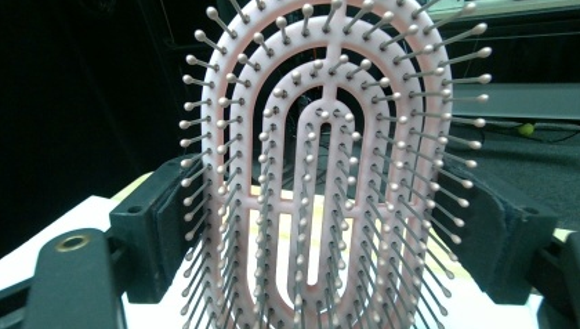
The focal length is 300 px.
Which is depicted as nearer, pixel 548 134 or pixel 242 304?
pixel 242 304

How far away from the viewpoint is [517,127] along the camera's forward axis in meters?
1.68

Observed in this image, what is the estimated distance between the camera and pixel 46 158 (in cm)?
96.2

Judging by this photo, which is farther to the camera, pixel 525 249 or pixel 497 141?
pixel 497 141

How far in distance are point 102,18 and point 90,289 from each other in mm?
1334

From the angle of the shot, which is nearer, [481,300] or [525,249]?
[525,249]

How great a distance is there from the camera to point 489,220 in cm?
7.2

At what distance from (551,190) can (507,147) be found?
37.7 centimetres

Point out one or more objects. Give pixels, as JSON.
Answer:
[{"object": "brush", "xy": [330, 170]}]

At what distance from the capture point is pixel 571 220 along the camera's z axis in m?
1.16

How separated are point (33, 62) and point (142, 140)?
1.486 feet

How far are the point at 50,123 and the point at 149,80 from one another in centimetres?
42.3

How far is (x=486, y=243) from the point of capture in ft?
0.24

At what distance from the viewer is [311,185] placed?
9.4 cm

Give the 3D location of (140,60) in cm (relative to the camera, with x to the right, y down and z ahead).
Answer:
(-61.3, -42.7, 122.4)

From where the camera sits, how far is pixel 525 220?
0.212ft

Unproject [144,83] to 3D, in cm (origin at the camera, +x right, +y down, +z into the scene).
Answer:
(-61.0, -33.9, 125.4)

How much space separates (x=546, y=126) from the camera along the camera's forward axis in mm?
1688
